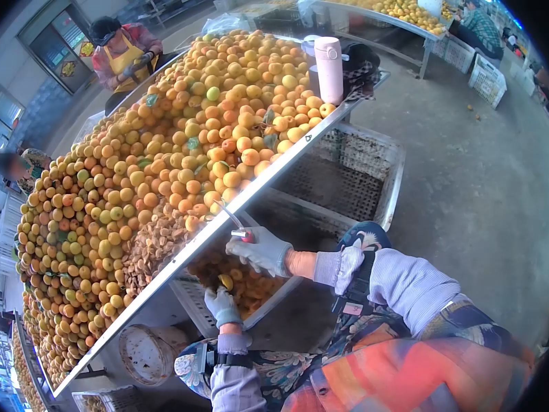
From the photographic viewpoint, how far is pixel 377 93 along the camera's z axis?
1.093 metres

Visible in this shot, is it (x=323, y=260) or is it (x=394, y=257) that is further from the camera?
(x=323, y=260)

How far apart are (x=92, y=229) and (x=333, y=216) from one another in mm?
710

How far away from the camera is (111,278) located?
43.9cm

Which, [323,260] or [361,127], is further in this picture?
[361,127]

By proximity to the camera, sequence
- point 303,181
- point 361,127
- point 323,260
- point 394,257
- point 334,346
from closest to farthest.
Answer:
point 394,257 → point 323,260 → point 334,346 → point 361,127 → point 303,181

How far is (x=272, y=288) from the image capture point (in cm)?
64.9

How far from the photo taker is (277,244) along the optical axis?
344mm

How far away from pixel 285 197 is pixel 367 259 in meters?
0.361

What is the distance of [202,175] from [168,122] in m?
0.286

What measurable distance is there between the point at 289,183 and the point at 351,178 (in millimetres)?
281

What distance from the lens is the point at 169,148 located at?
57.2 centimetres

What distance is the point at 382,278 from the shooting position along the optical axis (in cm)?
26.4

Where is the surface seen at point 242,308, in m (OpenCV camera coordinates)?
(-0.096, 0.324, 0.606)

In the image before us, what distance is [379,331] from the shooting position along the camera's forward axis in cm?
32.1

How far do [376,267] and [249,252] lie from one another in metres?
0.205

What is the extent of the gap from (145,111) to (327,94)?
0.566 metres

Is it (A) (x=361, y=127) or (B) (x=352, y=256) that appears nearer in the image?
(B) (x=352, y=256)

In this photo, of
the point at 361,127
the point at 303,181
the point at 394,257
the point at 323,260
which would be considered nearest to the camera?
the point at 394,257

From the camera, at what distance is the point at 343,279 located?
0.970 ft

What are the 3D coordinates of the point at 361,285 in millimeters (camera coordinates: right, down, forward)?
(135, 119, 287)

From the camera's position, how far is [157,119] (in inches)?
23.23

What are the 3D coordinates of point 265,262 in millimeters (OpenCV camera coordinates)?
(-14, 92, 333)
